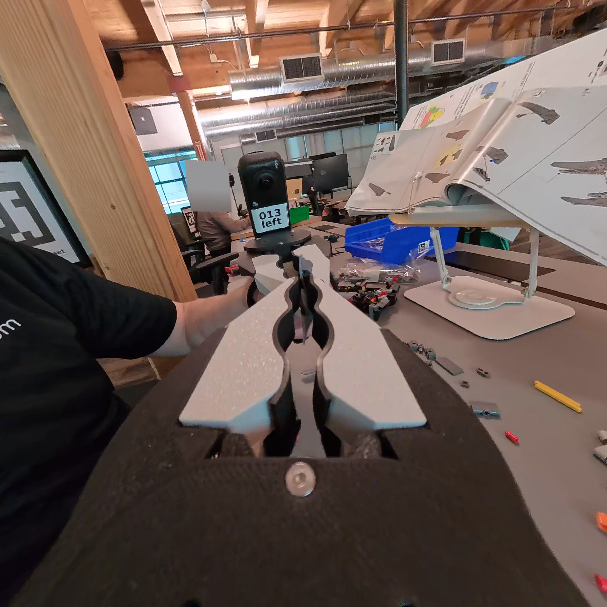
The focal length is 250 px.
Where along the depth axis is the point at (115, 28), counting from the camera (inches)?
136 in
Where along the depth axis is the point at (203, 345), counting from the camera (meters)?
0.09 m
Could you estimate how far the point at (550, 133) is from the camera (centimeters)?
33 cm
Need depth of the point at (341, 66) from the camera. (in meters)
4.18 m
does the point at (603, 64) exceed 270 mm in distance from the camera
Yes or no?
Yes
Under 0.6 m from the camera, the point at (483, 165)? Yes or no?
Yes
